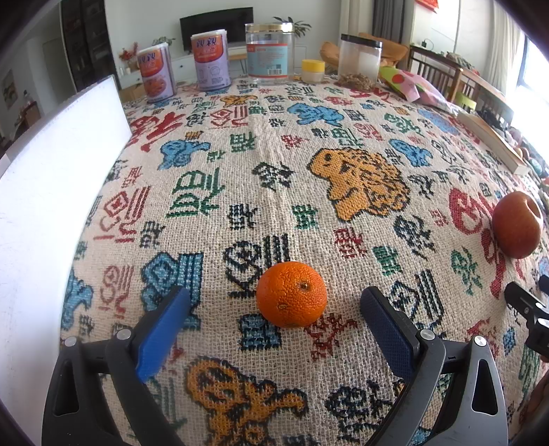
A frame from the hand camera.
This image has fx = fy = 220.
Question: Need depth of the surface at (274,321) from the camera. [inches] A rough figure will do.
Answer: About 4in.

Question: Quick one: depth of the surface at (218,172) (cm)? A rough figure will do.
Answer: Somewhere near 18cm.

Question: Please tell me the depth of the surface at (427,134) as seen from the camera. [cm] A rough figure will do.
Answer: It's roughly 24cm from the lens.

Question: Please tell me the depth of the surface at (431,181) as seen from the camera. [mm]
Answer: Approximately 172mm.

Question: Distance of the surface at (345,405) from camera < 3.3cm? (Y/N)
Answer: N

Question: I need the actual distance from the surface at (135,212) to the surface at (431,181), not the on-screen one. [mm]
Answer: 274mm

